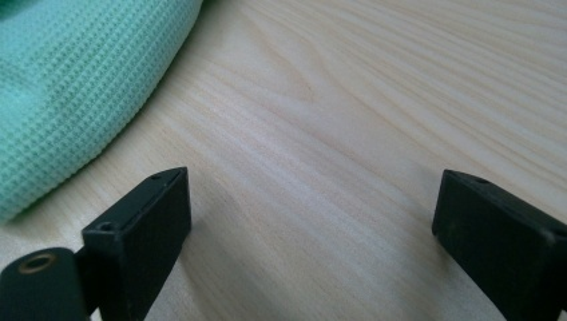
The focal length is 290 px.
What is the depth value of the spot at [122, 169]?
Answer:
About 11.2 cm from the camera.
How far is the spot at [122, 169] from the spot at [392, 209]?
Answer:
~10.3 cm
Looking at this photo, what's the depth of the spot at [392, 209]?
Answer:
Close to 10.5 cm.
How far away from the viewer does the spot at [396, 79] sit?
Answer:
13.4 cm, roughly.
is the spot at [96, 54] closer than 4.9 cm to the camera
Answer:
No.
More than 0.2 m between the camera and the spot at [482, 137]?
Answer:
No.
